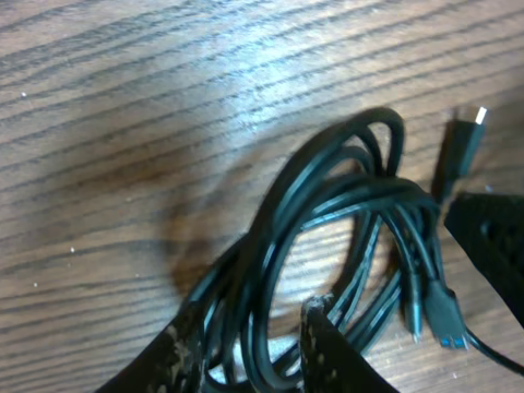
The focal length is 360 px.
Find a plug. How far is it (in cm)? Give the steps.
Position in the image: (443, 311)
Opposite edges: (428, 321), (460, 311)
Size in pixels = √((460 - 428)² + (321 - 311)²) = 34 px
Actual size ≈ 1.5 cm
Distance = focal length · actual size / size in pixels = 360 · 1.5 / 34 = 15.9 cm
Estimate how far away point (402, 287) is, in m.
0.165
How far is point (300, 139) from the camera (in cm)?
14.5
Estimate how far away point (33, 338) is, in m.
0.139
